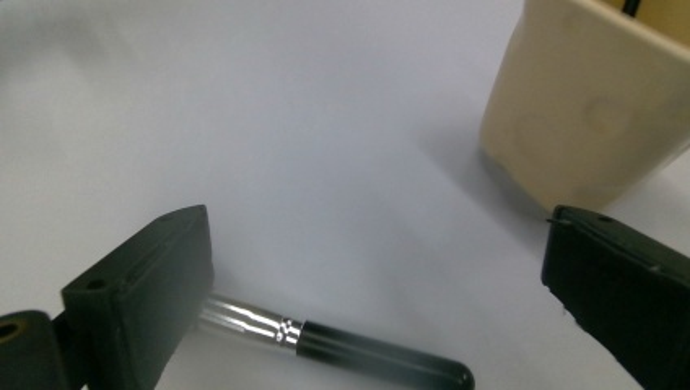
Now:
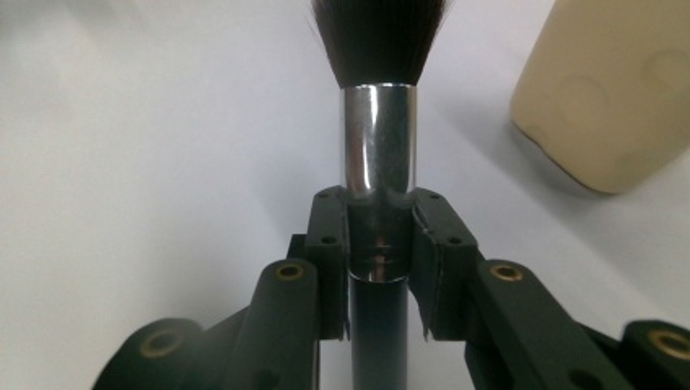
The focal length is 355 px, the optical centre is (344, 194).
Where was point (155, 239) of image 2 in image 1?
hidden
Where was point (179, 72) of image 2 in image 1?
[165, 108]
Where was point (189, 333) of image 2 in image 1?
on the gripper
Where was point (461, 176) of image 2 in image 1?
[431, 205]
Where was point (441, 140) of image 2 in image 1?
[413, 169]
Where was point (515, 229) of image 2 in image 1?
[482, 258]
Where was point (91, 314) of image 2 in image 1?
hidden
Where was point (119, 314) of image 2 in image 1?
hidden
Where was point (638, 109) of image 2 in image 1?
[586, 148]
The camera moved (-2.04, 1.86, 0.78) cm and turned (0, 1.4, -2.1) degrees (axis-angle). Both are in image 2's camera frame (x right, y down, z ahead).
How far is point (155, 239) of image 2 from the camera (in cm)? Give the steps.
Match in image 1: hidden, so can't triangulate
Depth by eye ≈ 19.2 cm
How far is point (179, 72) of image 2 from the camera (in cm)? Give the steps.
Match in image 1: (165, 108)
Lens distortion: small
With the camera's turn undone = (165, 108) rotated by (0, -1.4, 2.1) degrees = (157, 100)
Shift in y = 100 - 72 = 28 px
Pixels from centre = 100 - 194 = -94 px
Depth = (focal length * move down - pixels from centre * move ahead) / shift = (355 * 1.86 - (-94) * 0.78) / 28 = (660.3 - (-73.32)) / 28 = 733.62 / 28 = 26.2 cm
